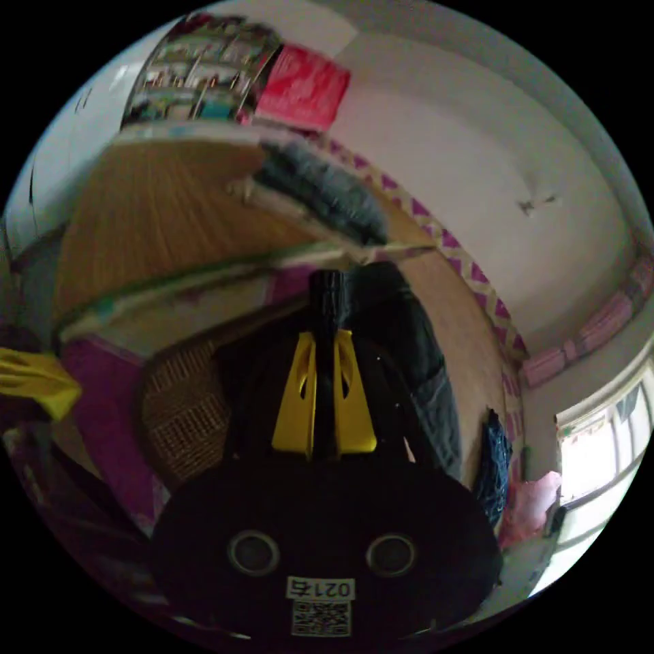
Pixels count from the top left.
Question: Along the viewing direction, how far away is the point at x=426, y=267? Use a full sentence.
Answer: The point at x=426, y=267 lies at roughly 933 millimeters from the camera.

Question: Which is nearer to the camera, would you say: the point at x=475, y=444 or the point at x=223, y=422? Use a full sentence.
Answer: Between the point at x=475, y=444 and the point at x=223, y=422, the lens is nearest to the point at x=223, y=422.

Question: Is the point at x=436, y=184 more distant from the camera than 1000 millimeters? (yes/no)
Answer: yes

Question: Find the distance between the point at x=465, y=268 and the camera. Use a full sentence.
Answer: The point at x=465, y=268 appears at a camera distance of 1448 millimeters.

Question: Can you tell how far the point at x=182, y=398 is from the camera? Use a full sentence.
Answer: Seen from the camera, the point at x=182, y=398 lies at a depth of 188 millimeters.

